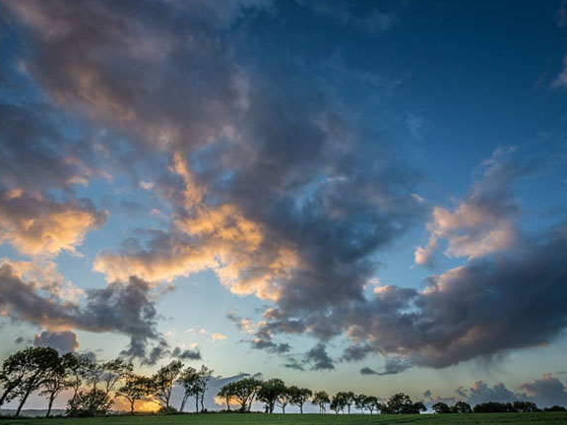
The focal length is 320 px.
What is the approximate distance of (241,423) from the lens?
2915 inches

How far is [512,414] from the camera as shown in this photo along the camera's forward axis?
72.9 metres

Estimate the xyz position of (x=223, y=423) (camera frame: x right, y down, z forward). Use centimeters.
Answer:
(-1351, 4840, 7555)

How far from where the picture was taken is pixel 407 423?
61.4 metres

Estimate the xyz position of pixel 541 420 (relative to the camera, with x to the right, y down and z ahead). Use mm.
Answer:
(42968, 33816, 50491)

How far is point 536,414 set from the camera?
68.4 meters

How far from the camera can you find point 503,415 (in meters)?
71.4

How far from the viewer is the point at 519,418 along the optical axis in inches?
2279

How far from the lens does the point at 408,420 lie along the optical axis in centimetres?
7196

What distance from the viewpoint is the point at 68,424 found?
78293 mm

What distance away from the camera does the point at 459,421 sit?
2271 inches
